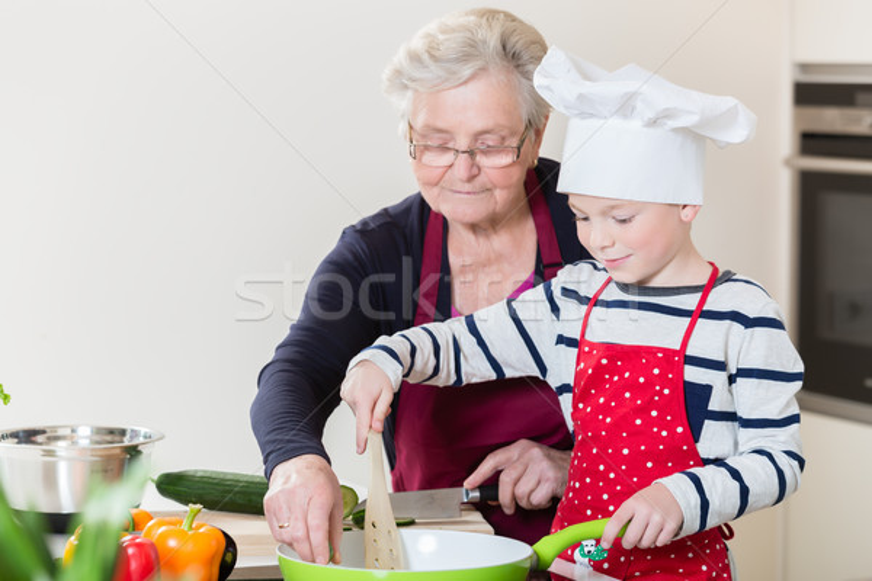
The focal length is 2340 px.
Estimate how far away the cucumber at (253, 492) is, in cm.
225.7
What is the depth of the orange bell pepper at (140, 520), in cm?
205.9
